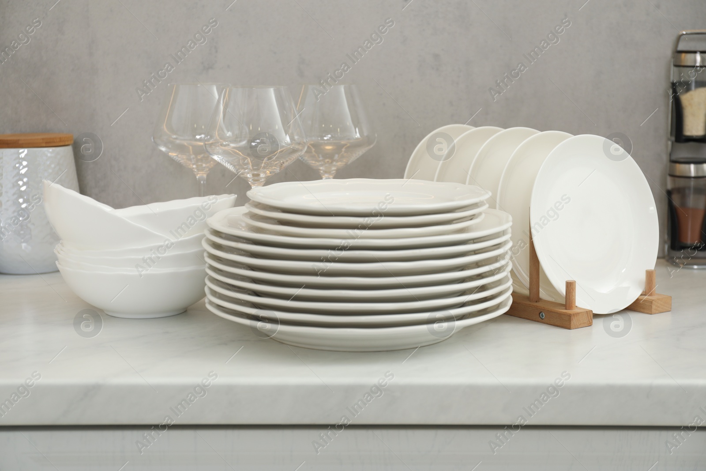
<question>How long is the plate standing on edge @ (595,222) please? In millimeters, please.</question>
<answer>168 millimeters</answer>
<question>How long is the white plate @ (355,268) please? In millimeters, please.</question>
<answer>232 millimeters</answer>
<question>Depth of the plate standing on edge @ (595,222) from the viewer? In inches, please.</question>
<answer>35.9 inches</answer>
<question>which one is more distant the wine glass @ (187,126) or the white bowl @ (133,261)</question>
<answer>the wine glass</answer>
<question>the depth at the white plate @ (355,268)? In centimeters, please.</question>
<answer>74.5 centimeters</answer>
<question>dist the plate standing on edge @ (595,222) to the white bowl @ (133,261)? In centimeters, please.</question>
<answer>42.6 centimeters</answer>
